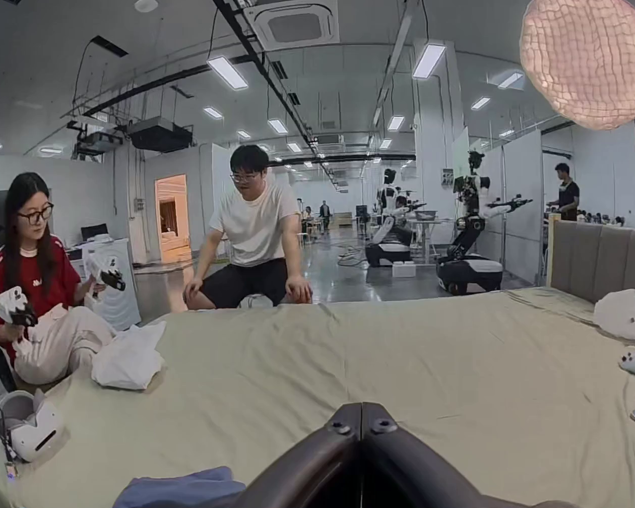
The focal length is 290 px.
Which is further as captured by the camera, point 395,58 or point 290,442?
point 395,58

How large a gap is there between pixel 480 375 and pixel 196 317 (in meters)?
1.102

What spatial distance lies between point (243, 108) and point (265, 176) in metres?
6.568

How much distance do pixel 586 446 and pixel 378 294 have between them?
108.36 inches

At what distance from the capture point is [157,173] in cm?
681.5

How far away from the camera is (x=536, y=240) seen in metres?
2.431

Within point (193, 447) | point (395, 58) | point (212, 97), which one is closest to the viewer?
point (193, 447)

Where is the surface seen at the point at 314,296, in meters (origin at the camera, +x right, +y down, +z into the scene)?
(-0.036, 0.477, 3.196)

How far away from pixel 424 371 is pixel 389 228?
386.7cm

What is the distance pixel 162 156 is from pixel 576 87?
8205 mm

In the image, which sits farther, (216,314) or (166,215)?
(166,215)

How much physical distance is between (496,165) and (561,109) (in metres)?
2.522

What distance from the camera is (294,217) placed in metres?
1.508

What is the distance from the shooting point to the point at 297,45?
326.4cm

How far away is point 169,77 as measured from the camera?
13.756 feet

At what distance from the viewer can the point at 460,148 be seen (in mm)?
3868

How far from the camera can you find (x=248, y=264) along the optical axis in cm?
159.0

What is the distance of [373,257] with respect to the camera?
4315mm

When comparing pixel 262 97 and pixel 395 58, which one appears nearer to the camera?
pixel 395 58

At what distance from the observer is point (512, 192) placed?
9.520 feet

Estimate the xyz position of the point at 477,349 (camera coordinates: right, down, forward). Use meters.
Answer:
(0.444, 0.264, 0.681)

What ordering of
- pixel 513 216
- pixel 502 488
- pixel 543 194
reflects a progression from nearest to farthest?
1. pixel 502 488
2. pixel 543 194
3. pixel 513 216

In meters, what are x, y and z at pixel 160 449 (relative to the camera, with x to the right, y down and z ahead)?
(-0.315, 0.353, 0.406)
